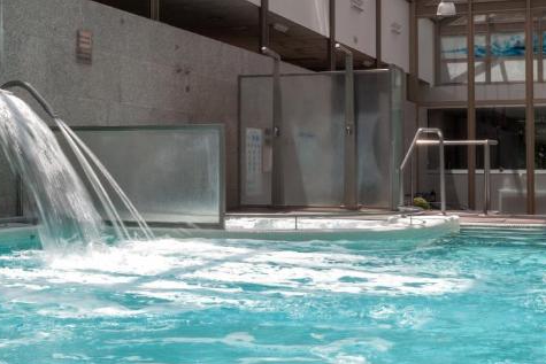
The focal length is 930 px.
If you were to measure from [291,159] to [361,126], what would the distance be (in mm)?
979

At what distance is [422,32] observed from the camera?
2066cm

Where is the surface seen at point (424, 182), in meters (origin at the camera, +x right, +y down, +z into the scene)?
(3.30, -0.01, 20.99)

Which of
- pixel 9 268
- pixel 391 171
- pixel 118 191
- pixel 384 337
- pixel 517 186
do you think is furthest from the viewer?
pixel 517 186

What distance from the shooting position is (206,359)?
329 centimetres

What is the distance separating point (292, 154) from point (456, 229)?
2.61 metres

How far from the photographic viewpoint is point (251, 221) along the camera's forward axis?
8.72 m

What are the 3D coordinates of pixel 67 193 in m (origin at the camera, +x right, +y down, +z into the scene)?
(-1.69, 0.10, 7.59)

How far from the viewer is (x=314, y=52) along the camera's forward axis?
1703 cm

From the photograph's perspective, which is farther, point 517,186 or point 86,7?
point 517,186

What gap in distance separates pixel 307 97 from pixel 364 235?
3.66 m

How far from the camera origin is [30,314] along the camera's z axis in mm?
4056

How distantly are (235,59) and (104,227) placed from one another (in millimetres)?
5179

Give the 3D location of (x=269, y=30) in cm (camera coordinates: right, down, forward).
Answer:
(-6, -236, 1453)

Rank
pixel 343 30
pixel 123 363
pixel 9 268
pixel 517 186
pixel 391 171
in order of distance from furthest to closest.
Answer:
1. pixel 517 186
2. pixel 343 30
3. pixel 391 171
4. pixel 9 268
5. pixel 123 363

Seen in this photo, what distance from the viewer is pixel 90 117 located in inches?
351

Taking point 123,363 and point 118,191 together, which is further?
point 118,191

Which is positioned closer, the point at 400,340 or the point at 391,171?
the point at 400,340

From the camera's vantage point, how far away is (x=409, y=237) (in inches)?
322

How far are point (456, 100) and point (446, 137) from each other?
226 cm

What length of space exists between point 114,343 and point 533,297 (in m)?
2.48

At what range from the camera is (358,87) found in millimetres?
10954

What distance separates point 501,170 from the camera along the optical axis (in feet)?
66.4
